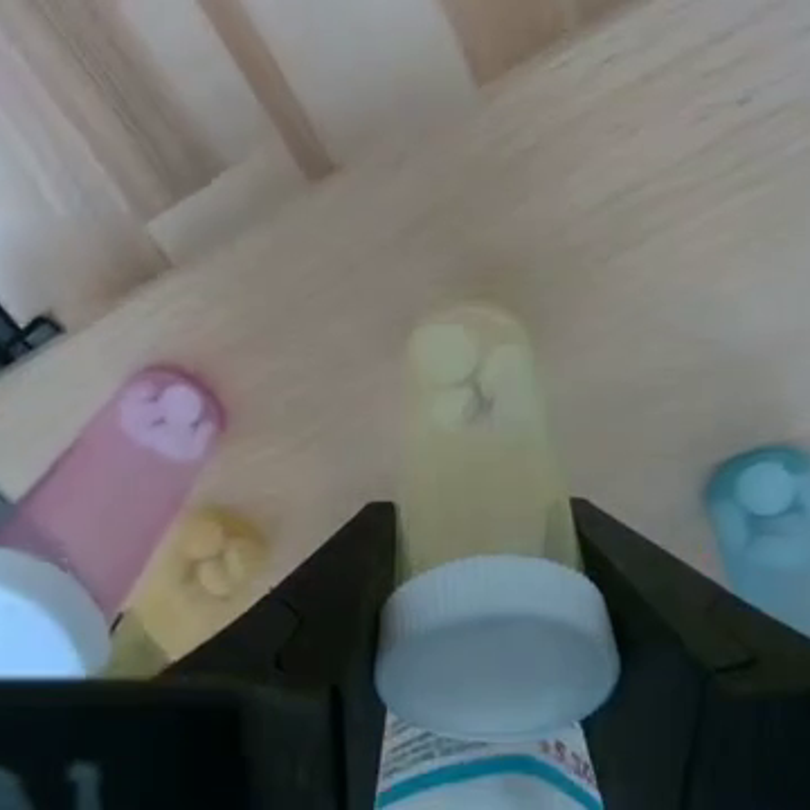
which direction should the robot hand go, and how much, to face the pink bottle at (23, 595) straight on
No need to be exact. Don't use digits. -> left six centimetres, then down zero centimetres
